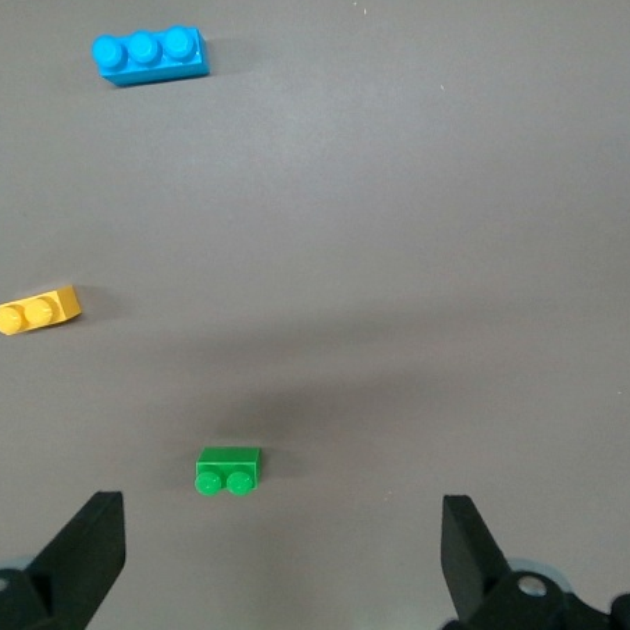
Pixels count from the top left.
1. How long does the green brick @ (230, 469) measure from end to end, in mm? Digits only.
64
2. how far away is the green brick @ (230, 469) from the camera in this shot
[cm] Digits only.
56
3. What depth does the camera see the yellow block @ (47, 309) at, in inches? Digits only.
20
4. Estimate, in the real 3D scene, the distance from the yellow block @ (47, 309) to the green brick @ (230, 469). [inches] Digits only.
9
